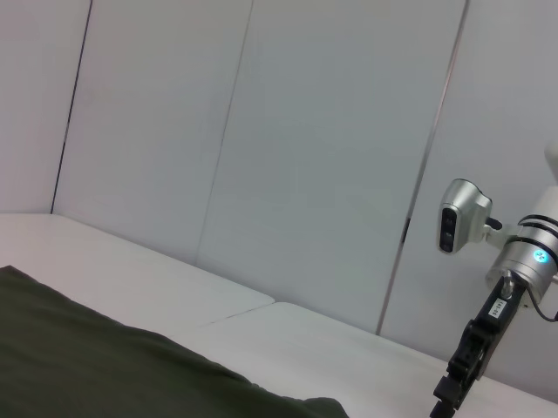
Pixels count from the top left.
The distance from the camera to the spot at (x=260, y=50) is 0.99 m.
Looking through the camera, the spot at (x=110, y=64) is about 1.13 m away.
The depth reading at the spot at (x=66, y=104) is 1.15 m.
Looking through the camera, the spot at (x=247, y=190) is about 1.01 m away.
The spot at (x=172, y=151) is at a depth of 1.07 m.
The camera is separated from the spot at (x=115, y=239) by 1.10 m.
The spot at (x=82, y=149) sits 1.16 m from the camera.
